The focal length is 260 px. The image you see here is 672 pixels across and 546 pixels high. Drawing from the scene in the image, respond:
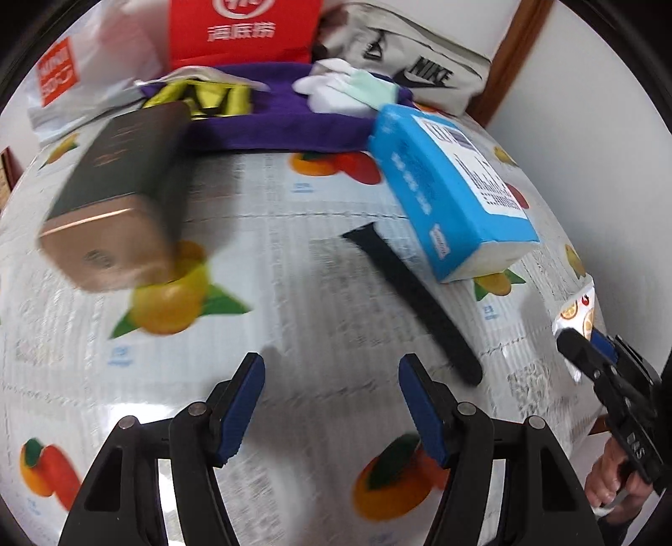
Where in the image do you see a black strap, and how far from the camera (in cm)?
[414,303], 16.0 cm

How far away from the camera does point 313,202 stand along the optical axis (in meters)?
0.182

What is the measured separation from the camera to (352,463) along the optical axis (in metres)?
0.110

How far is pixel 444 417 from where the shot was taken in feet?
0.230

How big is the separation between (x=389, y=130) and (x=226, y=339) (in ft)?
0.654

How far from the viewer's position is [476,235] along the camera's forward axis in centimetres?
12.9

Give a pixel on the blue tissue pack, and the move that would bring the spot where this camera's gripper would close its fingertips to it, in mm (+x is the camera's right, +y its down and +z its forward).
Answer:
[449,189], offset (74, -99, 10)

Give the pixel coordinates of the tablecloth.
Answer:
[293, 261]

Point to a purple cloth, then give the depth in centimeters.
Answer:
(276, 122), 17.2 centimeters

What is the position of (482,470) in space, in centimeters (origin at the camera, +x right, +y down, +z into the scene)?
(3.9, 4.6, 4.6)

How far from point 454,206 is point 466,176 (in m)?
0.032

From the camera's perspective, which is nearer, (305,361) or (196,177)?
(305,361)

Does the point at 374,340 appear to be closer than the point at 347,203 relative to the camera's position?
Yes

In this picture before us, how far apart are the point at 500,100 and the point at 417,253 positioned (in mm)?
678

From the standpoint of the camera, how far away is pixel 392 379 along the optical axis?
0.442ft

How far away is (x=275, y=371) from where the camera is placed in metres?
0.124

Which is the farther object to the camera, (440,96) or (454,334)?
(440,96)

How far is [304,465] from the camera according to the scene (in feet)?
0.345

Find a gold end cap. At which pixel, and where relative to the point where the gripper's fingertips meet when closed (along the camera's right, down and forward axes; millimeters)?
(115,241), offset (-103, -59, -41)

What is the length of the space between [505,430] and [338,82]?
12.68 inches

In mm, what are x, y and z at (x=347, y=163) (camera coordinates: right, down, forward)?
(15, -116, 213)

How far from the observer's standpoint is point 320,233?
170 millimetres
